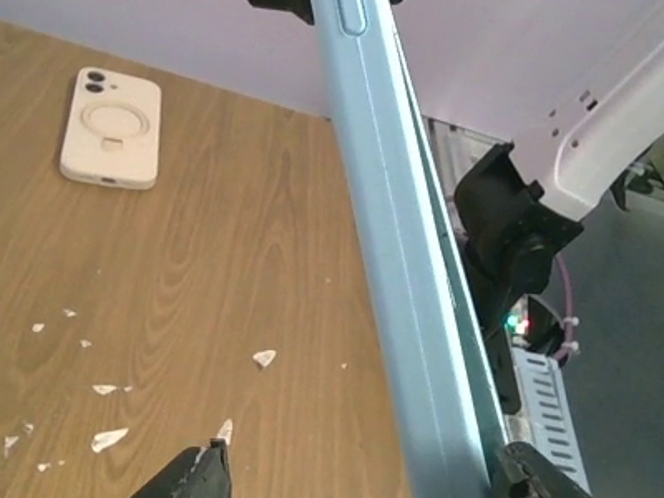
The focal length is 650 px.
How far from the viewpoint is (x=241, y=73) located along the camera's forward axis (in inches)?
29.46

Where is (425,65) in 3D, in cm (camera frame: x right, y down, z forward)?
(10.8, -21.0, 74.3)

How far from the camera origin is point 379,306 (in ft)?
0.331

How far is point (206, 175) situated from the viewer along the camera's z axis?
584 millimetres

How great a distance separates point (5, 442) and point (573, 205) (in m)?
0.380

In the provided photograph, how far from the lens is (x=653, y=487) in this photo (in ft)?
1.619

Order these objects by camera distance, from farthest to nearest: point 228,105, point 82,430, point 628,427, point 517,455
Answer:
point 228,105 > point 628,427 > point 82,430 > point 517,455

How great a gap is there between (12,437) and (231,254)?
211 millimetres

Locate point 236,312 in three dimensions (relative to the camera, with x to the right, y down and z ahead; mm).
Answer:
(-70, 47, 483)

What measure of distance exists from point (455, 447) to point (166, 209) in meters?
0.470

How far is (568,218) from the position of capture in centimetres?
44.8

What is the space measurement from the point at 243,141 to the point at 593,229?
405 millimetres

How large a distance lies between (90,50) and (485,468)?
66.6 cm

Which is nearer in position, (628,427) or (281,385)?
(281,385)

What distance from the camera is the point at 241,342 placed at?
0.466 m

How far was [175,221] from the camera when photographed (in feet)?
1.737

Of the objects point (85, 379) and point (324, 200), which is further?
point (324, 200)

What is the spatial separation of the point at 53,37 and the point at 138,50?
9.7cm

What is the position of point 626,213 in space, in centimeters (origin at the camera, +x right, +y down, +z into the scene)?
(36.3, -4.4, 78.9)

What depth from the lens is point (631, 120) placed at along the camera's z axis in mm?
408

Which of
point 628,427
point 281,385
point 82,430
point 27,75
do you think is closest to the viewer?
point 82,430

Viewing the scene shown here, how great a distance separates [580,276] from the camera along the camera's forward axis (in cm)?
66.1

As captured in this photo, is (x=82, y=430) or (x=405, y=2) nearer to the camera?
(x=82, y=430)
